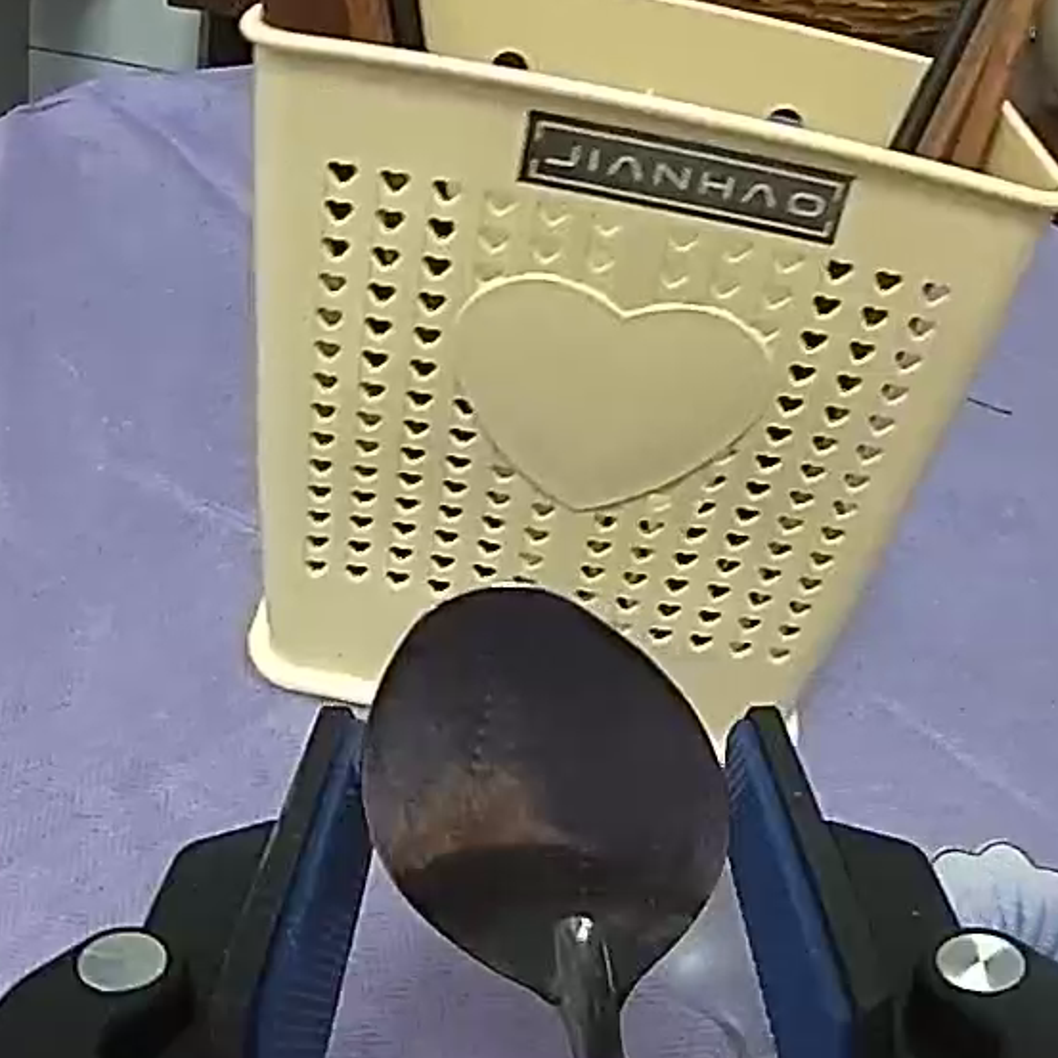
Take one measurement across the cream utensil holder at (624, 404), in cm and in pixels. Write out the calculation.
Physical size ≈ 13.0 cm
Edges: (257, 317), (972, 374)
Size in the image = √((972 − 257)² + (374 − 317)²) = 717 px
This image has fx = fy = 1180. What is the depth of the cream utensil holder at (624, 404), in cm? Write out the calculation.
Distance from the camera = focal length × physical size ÷ size in the image = 1180 × 13.0 ÷ 717 = 21.4 cm
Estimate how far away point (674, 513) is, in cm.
22.8
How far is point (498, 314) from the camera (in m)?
0.20
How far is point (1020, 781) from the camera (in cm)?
27.7
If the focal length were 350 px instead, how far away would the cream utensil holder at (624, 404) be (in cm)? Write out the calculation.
Distance from the camera = focal length × physical size ÷ size in the image = 350 × 13.0 ÷ 717 = 6.3 cm
